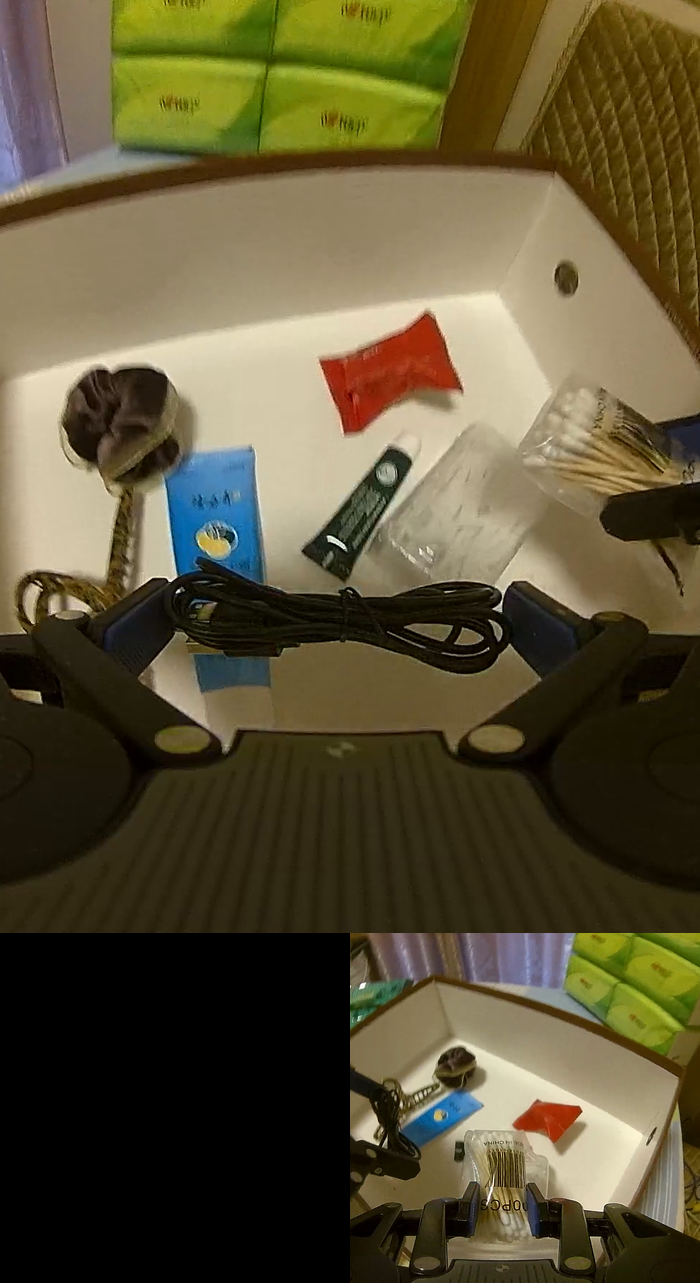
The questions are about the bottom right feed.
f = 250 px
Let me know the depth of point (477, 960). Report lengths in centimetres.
122.5 cm from the camera.
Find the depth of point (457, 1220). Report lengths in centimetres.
About 8.8 cm.
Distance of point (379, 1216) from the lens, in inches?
It's about 2.9 in away.
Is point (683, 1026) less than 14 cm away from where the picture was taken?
No.
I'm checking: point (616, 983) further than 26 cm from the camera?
Yes.
